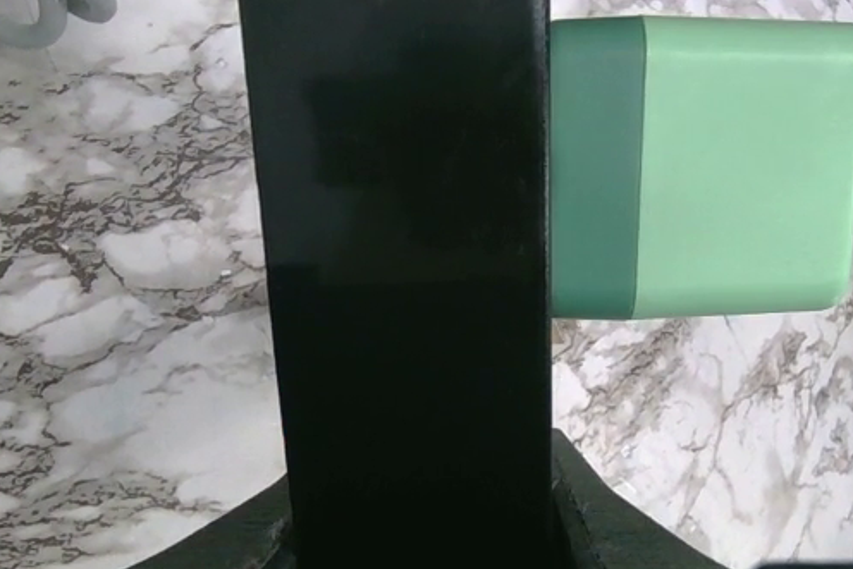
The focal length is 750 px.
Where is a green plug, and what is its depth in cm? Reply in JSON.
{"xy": [704, 169], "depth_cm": 10.2}
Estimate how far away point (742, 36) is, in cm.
10.0
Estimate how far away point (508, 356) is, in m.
0.089
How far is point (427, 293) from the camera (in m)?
0.087
